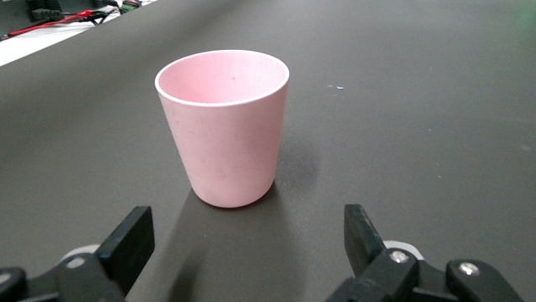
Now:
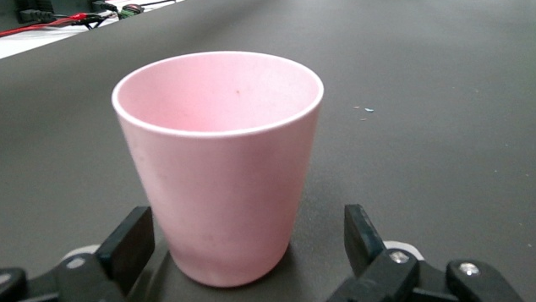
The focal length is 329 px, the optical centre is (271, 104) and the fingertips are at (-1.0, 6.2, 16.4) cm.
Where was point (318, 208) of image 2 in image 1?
[295, 160]
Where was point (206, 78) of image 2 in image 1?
[211, 70]
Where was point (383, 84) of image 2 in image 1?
[354, 65]
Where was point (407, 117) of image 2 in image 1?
[370, 92]
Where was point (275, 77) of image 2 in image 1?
[259, 67]
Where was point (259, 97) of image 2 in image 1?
[248, 81]
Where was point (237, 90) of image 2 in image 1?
[233, 77]
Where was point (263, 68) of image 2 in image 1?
[251, 62]
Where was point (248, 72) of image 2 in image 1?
[240, 64]
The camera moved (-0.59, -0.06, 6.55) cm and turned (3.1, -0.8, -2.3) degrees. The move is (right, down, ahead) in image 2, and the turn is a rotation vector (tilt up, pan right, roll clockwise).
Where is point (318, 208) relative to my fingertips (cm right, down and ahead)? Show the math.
Match in image 1: (295, 160)
Lens distortion: small
Corrected for the turn = (295, 160) rotated by (-3.1, 0.8, 2.3) degrees = (297, 180)
Disparity in y = 180 - 208 = -28 px
Pixels from centre = 180 - 104 = 76 px
Depth = (focal length * move down - pixels from centre * move ahead) / disparity = (329 * (-0.06) - 76 * 6.55) / (-28) = (-19.74 - 497.8) / (-28) = -517.54 / (-28) = 18.5 cm
Right of the camera = (x - centre x) * depth / focal length = (318 - 271) * 18.5 / 329 = 2.6 cm
Down from the camera = (y - centre y) * depth / focal length = (208 - 104) * 18.5 / 329 = 5.8 cm
Offset = (right, down, depth) - fingertips = (2.6, 5.8, 18.5) - (-1.0, 6.2, 16.4) = (3.6, -0.4, 2.1) cm
Between the fingers? no
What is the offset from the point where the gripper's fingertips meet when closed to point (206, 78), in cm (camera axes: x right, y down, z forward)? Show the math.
Match in image 1: (211, 70)
Lens distortion: small
Corrected for the turn = (211, 70) rotated by (-3.1, 0.8, 2.3) degrees = (217, 86)
Disparity in x = 217 - 206 = 11 px
Pixels from centre = 217 - 271 = -54 px
Depth = (focal length * move right - pixels from centre * move ahead) / disparity = (329 * (-0.59) - (-54) * 6.55) / 11 = (-194.11 - (-353.7)) / 11 = 159.59 / 11 = 14.5 cm
Right of the camera = (x - centre x) * depth / focal length = (206 - 271) * 14.5 / 329 = -2.9 cm
Down from the camera = (y - centre y) * depth / focal length = (78 - 104) * 14.5 / 329 = -1.1 cm
Offset = (right, down, depth) - fingertips = (-2.9, -1.1, 14.5) - (-1.0, 6.2, 16.4) = (-1.9, -7.3, -1.9) cm
Between the fingers? no
